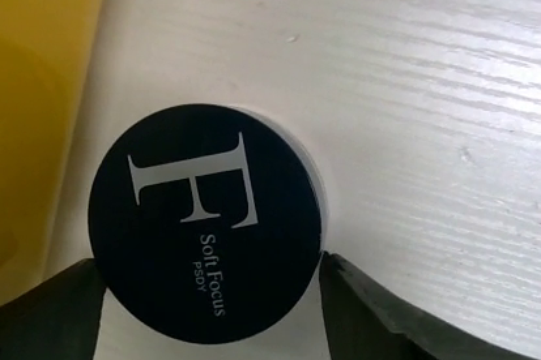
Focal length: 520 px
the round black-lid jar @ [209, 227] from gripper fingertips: 2 centimetres.
